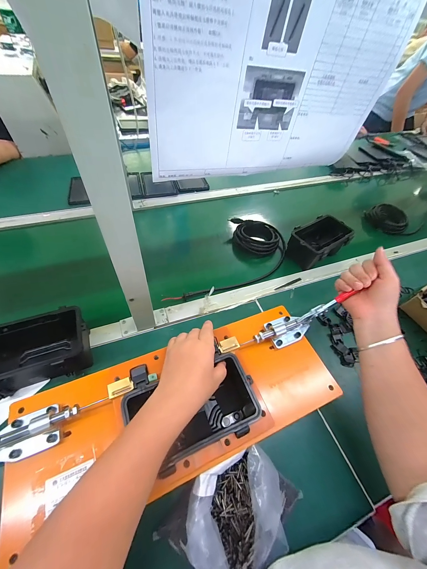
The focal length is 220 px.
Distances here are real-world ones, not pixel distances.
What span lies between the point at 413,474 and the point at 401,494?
3.1 cm

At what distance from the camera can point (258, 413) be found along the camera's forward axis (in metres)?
0.31

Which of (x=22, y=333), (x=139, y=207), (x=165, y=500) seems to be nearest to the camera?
(x=165, y=500)

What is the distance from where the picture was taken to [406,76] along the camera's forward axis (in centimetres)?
124.3

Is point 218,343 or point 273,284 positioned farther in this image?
point 273,284

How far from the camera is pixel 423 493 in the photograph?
0.26 meters

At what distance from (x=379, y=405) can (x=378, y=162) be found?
1.11 metres

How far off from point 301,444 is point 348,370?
0.18m

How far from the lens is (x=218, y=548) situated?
0.899 ft

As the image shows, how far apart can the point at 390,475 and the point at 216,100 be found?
1.727 ft

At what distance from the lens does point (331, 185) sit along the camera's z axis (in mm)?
1116

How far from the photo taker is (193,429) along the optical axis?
35.4 cm

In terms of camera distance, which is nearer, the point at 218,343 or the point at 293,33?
the point at 293,33

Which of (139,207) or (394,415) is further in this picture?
(139,207)

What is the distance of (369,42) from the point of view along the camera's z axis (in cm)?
24.0

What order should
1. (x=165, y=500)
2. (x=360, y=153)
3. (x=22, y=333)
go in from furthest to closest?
(x=360, y=153) > (x=22, y=333) > (x=165, y=500)

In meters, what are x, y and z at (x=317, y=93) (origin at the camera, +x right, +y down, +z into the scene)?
(0.123, -0.227, 0.267)

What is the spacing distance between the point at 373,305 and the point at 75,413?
1.495 ft

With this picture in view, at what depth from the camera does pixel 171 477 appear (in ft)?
0.91

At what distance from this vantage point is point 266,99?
0.842 feet

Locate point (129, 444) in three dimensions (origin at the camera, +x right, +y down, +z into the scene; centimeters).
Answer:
(-8.7, 16.6, 23.2)

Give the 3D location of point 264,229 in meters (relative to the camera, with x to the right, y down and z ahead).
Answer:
(0.160, -0.173, 0.699)

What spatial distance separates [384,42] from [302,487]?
59.4 centimetres
